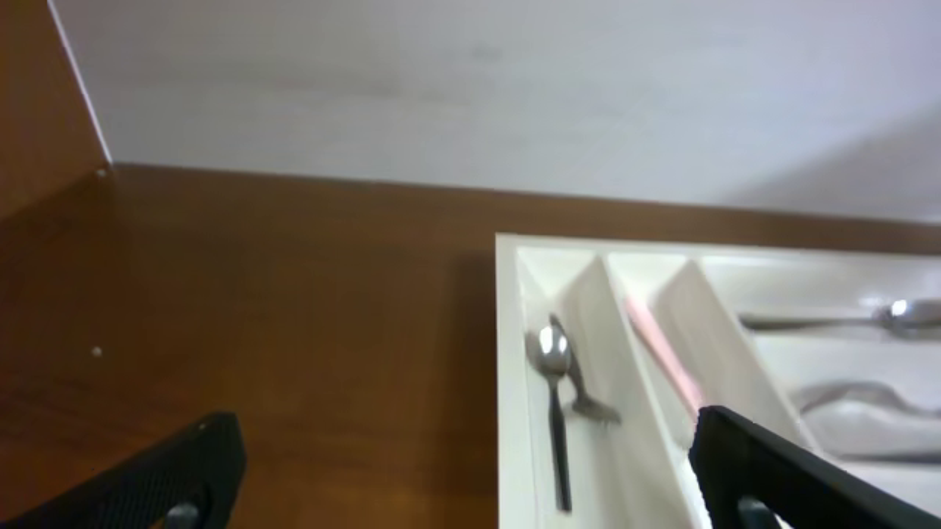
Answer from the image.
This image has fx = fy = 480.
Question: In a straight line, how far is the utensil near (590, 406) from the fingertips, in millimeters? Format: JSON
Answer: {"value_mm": 265}

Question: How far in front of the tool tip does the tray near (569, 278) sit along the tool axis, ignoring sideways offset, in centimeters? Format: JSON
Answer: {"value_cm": 31}

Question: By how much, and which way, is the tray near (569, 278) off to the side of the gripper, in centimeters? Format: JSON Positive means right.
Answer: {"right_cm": 9}

